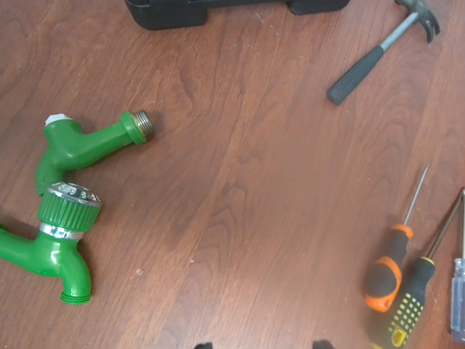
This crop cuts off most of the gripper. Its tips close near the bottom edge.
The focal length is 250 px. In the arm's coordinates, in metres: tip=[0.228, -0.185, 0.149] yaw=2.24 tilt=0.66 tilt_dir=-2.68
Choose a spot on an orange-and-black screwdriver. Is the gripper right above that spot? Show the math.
Orange-and-black screwdriver: at (384, 278)
Where the gripper would land: (242, 288)
Gap right in the image ~ 0.128 m
Gap up in the image ~ 0.009 m
Image right, in the arm's axes = (cos(yaw), sin(yaw)) = (cos(2.24), sin(2.24)) = (-0.620, 0.784)
Image up, in the arm's axes = (-sin(yaw), cos(yaw)) = (-0.784, -0.620)
Move = gap right * image right + gap up * image up = 0.128 * (-0.620, 0.784) + 0.009 * (-0.784, -0.620) = (-0.086, 0.095) m
Target = tip + move = (0.228, -0.185) + (-0.086, 0.095) = (0.142, -0.090) m
Length of the move = sqrt((-0.086)**2 + 0.095**2) = 0.128 m
Lined up (within 0.02 m)? 0.128 >= 0.02, so no
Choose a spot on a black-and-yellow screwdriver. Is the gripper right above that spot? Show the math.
Black-and-yellow screwdriver: at (391, 326)
Where the gripper would land: (242, 288)
Gap right in the image ~ 0.131 m
Gap up in the image ~ -0.031 m
Image right, in the arm's axes = (cos(yaw), sin(yaw)) = (cos(2.24), sin(2.24)) = (-0.620, 0.784)
Image up, in the arm's axes = (-sin(yaw), cos(yaw)) = (-0.784, -0.620)
Move = gap right * image right + gap up * image up = 0.131 * (-0.620, 0.784) + (-0.031) * (-0.784, -0.620) = (-0.057, 0.122) m
Target = tip + move = (0.228, -0.185) + (-0.057, 0.122) = (0.171, -0.063) m
Length of the move = sqrt((-0.057)**2 + 0.122**2) = 0.135 m
Lined up (within 0.02 m)? 0.135 >= 0.02, so no
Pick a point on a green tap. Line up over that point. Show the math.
Green tap: at (75, 149)
Where the gripper would land: (242, 288)
Gap right in the image ~ -0.143 m
Gap up in the image ~ 0.112 m
Image right, in the arm's axes = (cos(yaw), sin(yaw)) = (cos(2.24), sin(2.24)) = (-0.620, 0.784)
Image up, in the arm's axes = (-sin(yaw), cos(yaw)) = (-0.784, -0.620)
Move = gap right * image right + gap up * image up = -0.143 * (-0.620, 0.784) + 0.112 * (-0.784, -0.620) = (0.001, -0.182) m
Target = tip + move = (0.228, -0.185) + (0.001, -0.182) = (0.229, -0.367) m
Length of the move = sqrt(0.001**2 + (-0.182)**2) = 0.182 m
Lined up to begin with (within 0.02 m)? 0.182 >= 0.02, so no
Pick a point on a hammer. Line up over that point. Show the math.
Hammer: at (419, 12)
Where the gripper would land: (242, 288)
Gap right in the image ~ 0.203 m
Gap up in the image ~ 0.289 m
Image right, in the arm's axes = (cos(yaw), sin(yaw)) = (cos(2.24), sin(2.24)) = (-0.620, 0.784)
Image up, in the arm's axes = (-sin(yaw), cos(yaw)) = (-0.784, -0.620)
Move = gap right * image right + gap up * image up = 0.203 * (-0.620, 0.784) + 0.289 * (-0.784, -0.620) = (-0.352, -0.020) m
Target = tip + move = (0.228, -0.185) + (-0.352, -0.020) = (-0.124, -0.205) m
Length of the move = sqrt((-0.352)**2 + (-0.020)**2) = 0.353 m
Lined up to begin with (within 0.02 m)? 0.353 >= 0.02, so no
